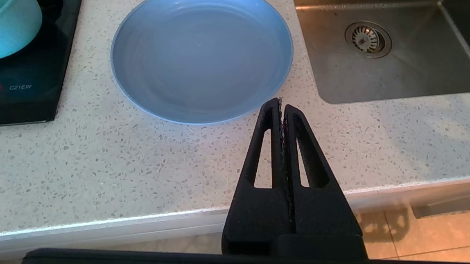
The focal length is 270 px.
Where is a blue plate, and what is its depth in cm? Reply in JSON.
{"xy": [202, 51], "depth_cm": 30.9}
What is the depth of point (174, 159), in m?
0.251
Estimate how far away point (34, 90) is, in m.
0.264
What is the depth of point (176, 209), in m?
0.233
